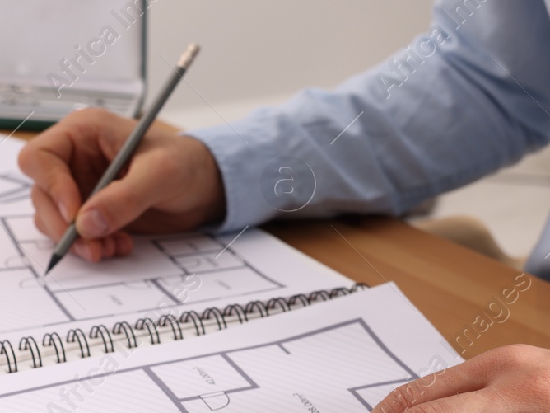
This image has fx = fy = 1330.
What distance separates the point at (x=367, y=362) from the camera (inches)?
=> It's about 27.4 inches away.
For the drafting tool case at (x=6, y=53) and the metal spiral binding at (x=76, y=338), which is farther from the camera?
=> The more distant is the drafting tool case.
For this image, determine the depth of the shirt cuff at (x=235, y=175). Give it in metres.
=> 0.849 metres, roughly.
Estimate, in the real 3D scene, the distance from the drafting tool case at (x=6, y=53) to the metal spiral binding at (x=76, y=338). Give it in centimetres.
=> They're about 42.3 centimetres apart.
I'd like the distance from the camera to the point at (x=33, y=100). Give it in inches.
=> Maybe 40.7 inches.
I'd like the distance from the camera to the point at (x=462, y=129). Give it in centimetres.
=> 92.0 centimetres or so.
